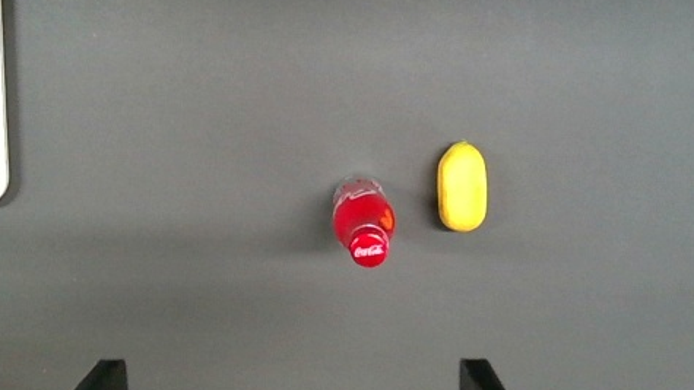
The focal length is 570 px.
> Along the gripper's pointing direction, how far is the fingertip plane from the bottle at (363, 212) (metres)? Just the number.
0.286
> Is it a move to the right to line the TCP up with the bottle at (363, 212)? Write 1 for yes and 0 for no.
1
